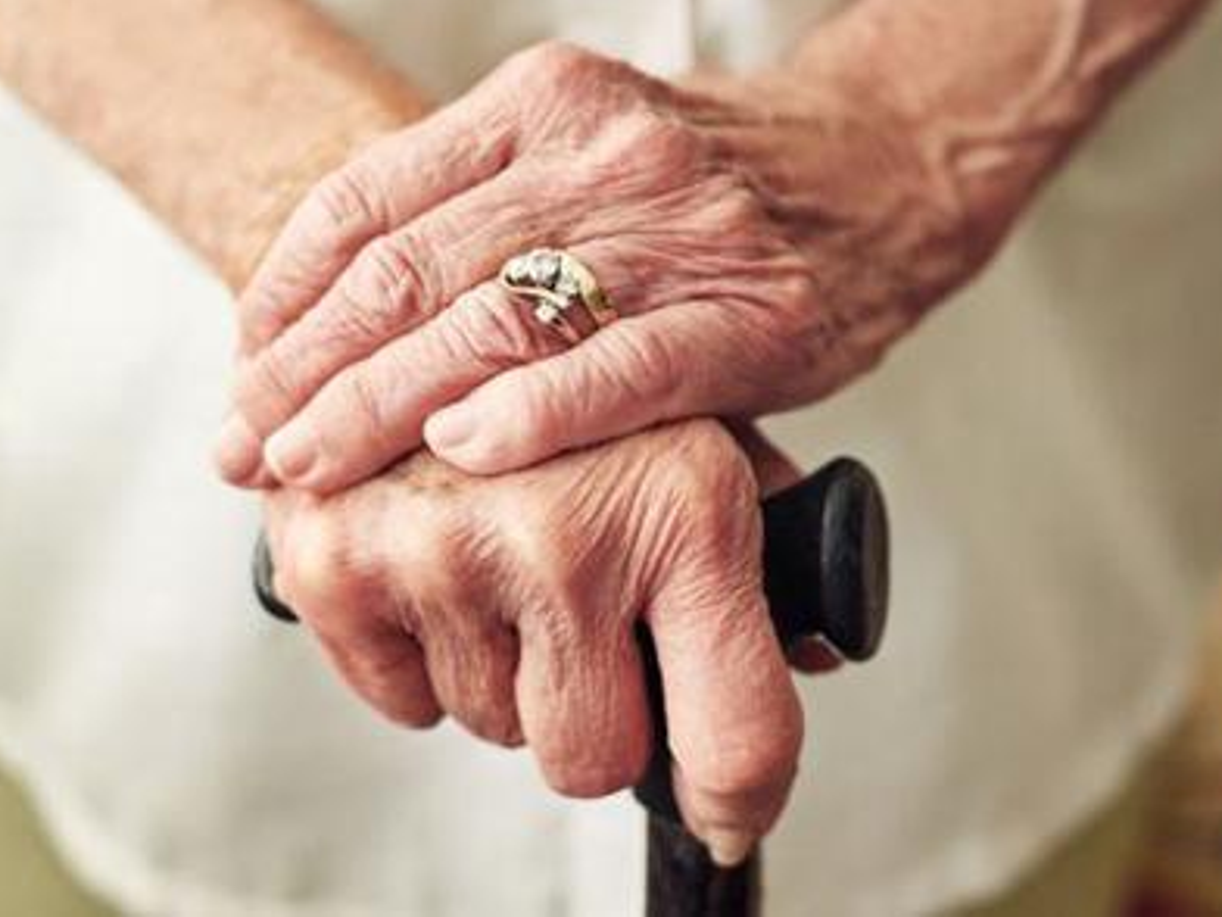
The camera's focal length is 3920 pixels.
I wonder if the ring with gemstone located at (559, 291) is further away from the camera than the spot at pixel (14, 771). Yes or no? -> no
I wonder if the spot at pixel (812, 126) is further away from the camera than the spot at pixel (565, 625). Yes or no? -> yes
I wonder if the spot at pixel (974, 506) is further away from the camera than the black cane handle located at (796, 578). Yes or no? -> yes
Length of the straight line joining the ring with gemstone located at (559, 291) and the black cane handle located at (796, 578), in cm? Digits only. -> 5.9
